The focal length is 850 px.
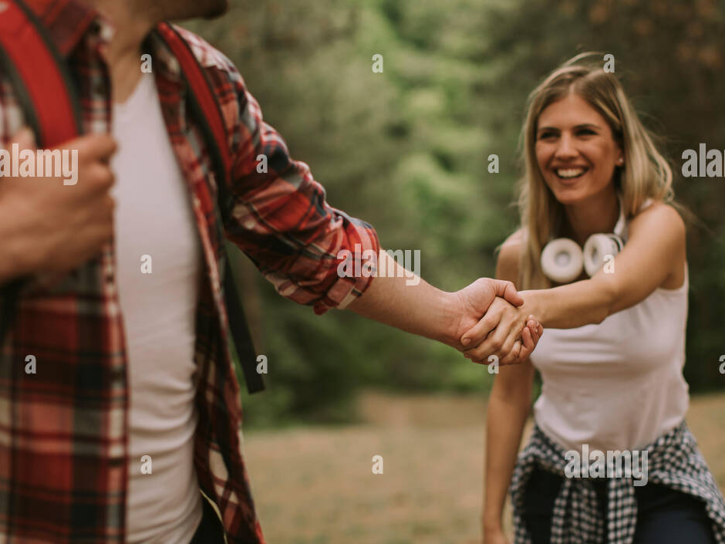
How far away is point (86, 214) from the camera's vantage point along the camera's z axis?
1.51 meters

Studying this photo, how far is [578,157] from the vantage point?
3.20 metres

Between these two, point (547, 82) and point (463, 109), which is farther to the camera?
point (463, 109)

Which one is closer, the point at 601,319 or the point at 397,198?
the point at 601,319

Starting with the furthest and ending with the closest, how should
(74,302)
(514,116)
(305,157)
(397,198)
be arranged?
(397,198) → (305,157) → (514,116) → (74,302)

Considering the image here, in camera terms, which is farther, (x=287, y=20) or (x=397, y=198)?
(x=397, y=198)

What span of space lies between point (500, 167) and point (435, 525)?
55.2ft

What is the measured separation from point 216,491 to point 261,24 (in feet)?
27.5

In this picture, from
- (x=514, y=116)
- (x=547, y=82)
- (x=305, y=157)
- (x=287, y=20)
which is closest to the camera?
(x=547, y=82)

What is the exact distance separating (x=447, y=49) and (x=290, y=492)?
27012mm

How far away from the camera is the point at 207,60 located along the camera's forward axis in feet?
6.49

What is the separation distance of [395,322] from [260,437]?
1069cm

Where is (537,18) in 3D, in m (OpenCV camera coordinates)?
(3.67, -5.29, 17.95)

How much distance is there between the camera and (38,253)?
1453 mm

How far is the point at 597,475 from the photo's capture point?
2.99 meters

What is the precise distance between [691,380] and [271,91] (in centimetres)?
1063

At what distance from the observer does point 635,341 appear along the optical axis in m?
2.95

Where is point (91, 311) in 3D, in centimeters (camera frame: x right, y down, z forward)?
(-52, 8, 164)

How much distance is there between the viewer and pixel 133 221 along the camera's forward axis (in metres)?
1.73

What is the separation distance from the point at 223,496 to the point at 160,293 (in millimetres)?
559

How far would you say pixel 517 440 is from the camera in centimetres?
330

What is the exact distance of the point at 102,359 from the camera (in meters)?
1.65

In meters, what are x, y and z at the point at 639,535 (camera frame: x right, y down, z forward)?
(0.95, 0.91, 2.89)
